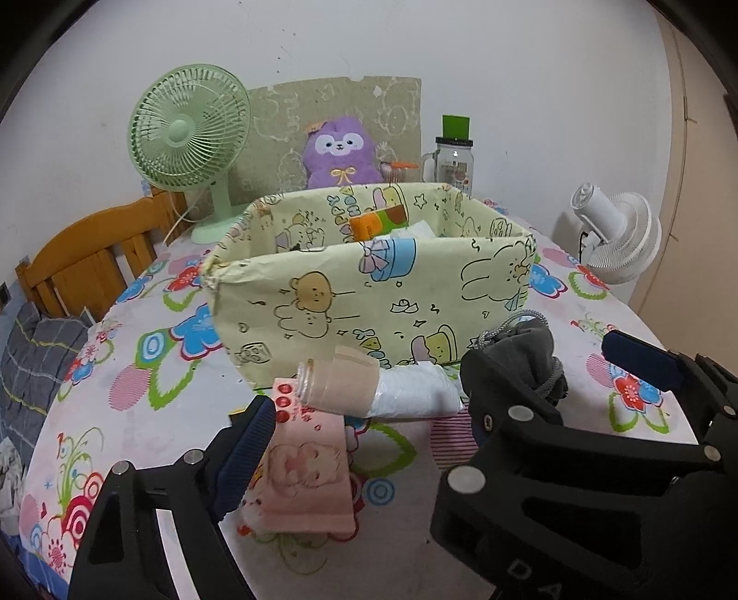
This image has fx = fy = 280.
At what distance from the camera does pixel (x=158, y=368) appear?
It's 20.7 centimeters away.
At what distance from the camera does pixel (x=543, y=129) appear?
It's 52.1 centimeters away.
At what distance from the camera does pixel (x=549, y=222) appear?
It's 70.0 centimeters away.
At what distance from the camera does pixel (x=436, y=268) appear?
It's 14.4 centimeters away.
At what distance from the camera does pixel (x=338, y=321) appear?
It's 15.6 centimeters away.
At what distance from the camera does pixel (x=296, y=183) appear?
It's 57.1 centimeters away.
